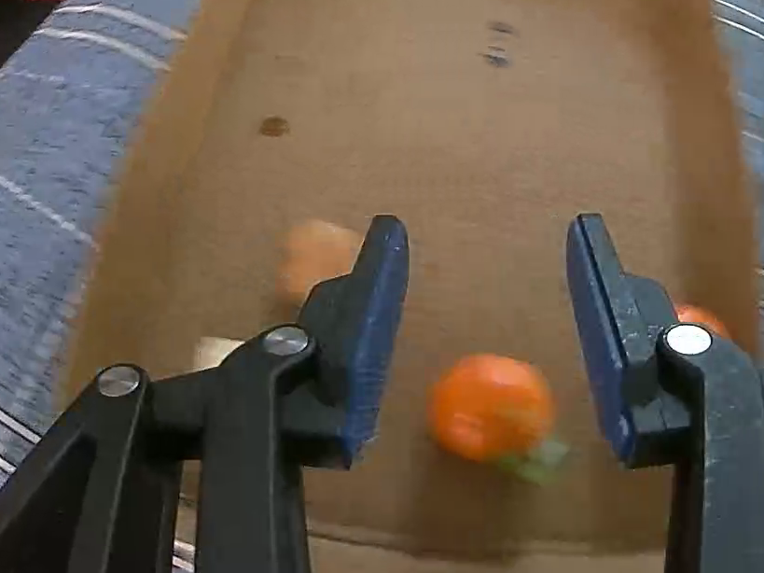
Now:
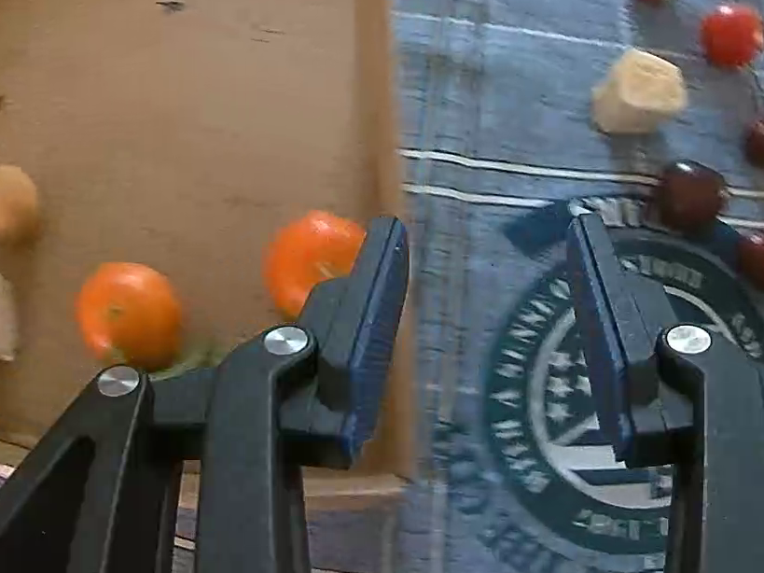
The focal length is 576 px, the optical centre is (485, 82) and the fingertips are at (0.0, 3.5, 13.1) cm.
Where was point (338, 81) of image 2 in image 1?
[663, 177]
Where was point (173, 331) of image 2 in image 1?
[544, 437]
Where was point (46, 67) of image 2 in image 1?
[335, 91]
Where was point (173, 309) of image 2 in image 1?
[546, 413]
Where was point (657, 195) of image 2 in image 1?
out of view
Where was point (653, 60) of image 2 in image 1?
out of view
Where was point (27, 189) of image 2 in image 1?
[343, 250]
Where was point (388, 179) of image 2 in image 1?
[742, 291]
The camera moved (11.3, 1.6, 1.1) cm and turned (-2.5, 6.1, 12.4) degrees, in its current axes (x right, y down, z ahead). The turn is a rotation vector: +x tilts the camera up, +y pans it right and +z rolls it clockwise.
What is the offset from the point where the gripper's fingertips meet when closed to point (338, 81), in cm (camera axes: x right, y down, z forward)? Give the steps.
Match in image 1: (663, 177)
Lens distortion: small
With the camera's turn undone = (663, 177) rotated by (2.5, -6.1, -12.4) degrees = (610, 117)
Disparity in x = 610 − 338 = 272 px
Pixels from centre = 610 − 485 = 125 px
Depth = (focal length × move right − pixels from centre × move ahead) / disparity = (576 × 11.3 − 125 × 1.1) / 272 = (6508.8 − 137.5) / 272 = 6371.3 / 272 = 23.4 cm
Right of the camera = (x − centre x) × depth / focal length = (338 − 485) × 23.4 / 576 = -6.0 cm
Down from the camera = (y − centre y) × depth / focal length = (81 − 82) × 23.4 / 576 = 0.0 cm
Offset = (right, down, depth) − fingertips = (-6.0, 0.0, 23.4) − (0.0, 3.5, 13.1) = (-6.0, -3.5, 10.3) cm
Would closing now pinch that exact spot? no
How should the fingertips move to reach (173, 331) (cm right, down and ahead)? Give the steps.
Match in image 1: (544, 437)
Lens distortion: too large to triangulate
Estimated depth ≈ 14.5 cm
Right of the camera ≈ -9.5 cm
Down from the camera ≈ 7.6 cm
Offset = (right, down, depth) − fingertips = (-9.5, 7.6, 14.5) − (0.0, 3.5, 13.1) = (-9.5, 4.1, 1.4) cm
Would closing now pinch that exact spot? no
